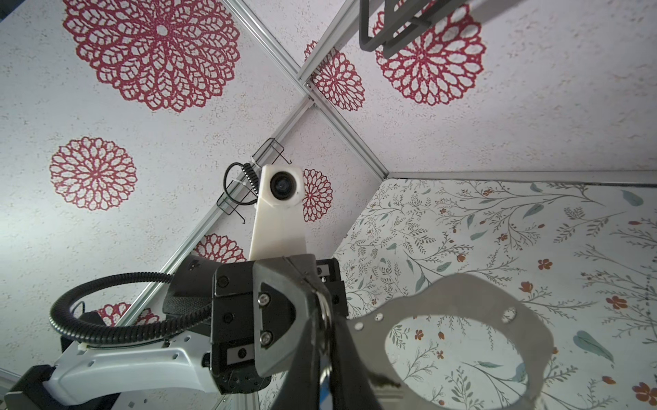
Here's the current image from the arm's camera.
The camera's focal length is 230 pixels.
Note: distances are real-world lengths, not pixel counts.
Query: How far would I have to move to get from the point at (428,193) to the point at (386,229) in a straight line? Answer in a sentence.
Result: The point at (428,193) and the point at (386,229) are 14 cm apart.
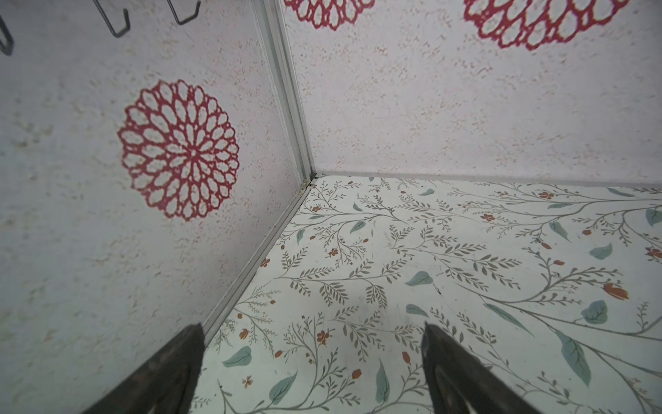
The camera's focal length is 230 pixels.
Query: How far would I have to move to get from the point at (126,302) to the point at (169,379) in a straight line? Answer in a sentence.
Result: The point at (126,302) and the point at (169,379) are 27 cm apart.
